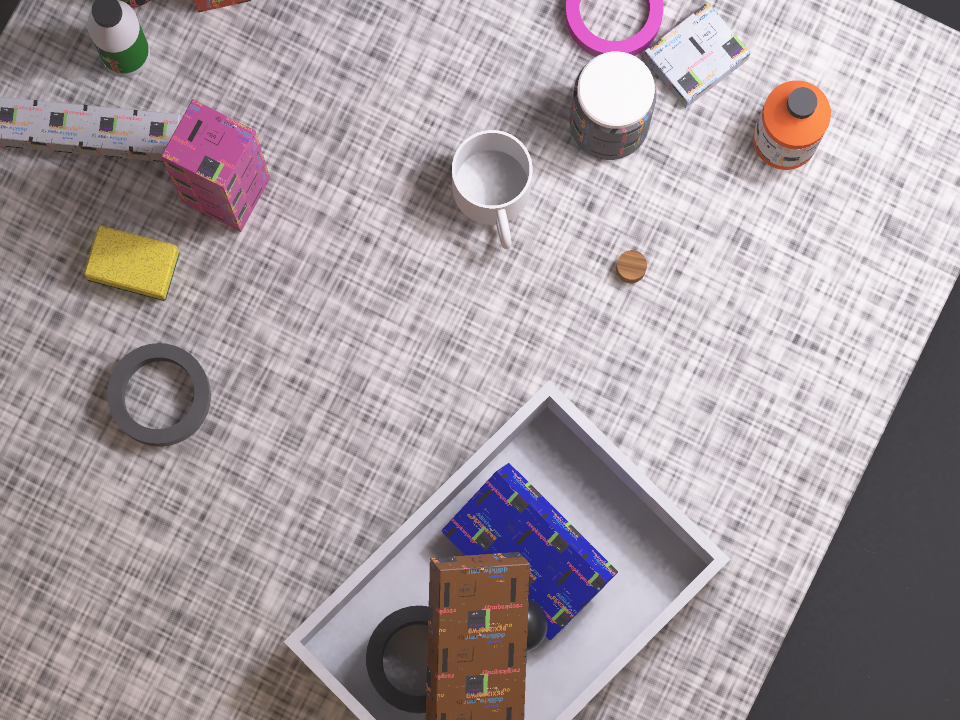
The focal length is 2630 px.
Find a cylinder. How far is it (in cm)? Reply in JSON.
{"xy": [631, 266], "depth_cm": 277.8}
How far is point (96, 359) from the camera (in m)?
2.78
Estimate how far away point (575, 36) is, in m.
2.82
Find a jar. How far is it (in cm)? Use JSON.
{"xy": [612, 105], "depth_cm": 268.7}
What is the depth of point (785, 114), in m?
2.70
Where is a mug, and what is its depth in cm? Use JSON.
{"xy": [492, 179], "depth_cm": 281.0}
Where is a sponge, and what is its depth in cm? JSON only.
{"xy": [131, 263], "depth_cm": 276.4}
